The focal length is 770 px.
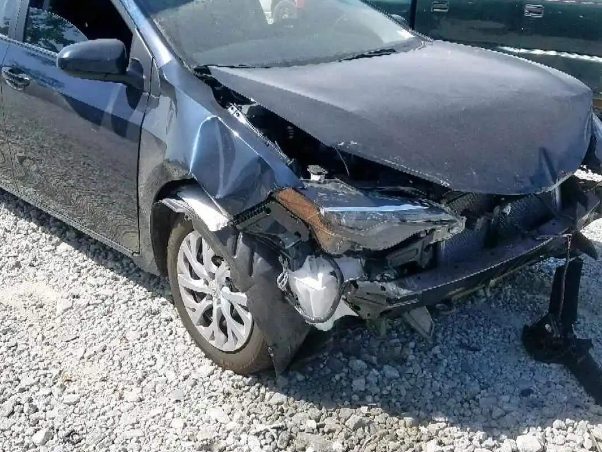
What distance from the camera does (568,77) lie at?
371 cm

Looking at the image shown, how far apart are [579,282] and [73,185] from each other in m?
2.42

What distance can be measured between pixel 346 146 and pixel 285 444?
112 centimetres

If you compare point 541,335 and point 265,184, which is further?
point 541,335

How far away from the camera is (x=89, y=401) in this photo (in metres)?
3.10

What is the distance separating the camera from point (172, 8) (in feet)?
11.5

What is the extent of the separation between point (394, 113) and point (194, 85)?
0.84 meters

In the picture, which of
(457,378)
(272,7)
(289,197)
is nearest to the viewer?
(289,197)

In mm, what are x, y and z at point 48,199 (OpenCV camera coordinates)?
(-1378, -144, 4099)

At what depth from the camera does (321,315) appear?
8.84 ft

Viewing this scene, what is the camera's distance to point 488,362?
3.34m

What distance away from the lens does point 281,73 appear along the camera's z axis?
326cm

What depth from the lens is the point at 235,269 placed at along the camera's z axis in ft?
9.44

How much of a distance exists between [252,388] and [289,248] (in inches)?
29.7

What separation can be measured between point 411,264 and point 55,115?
1974 mm

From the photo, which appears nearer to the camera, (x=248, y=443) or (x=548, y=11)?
(x=248, y=443)

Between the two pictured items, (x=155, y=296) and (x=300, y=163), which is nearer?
(x=300, y=163)

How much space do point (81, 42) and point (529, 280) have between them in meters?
2.53

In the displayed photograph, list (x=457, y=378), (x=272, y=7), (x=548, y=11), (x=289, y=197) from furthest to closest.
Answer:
(x=548, y=11)
(x=272, y=7)
(x=457, y=378)
(x=289, y=197)

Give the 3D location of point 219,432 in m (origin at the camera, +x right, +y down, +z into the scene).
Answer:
(-0.31, 0.78, 2.93)

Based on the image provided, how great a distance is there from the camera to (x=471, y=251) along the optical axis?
9.93 ft

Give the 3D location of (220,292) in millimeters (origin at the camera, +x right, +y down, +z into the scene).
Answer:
(-326, 269, 3102)

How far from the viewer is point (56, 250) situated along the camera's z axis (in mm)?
4448
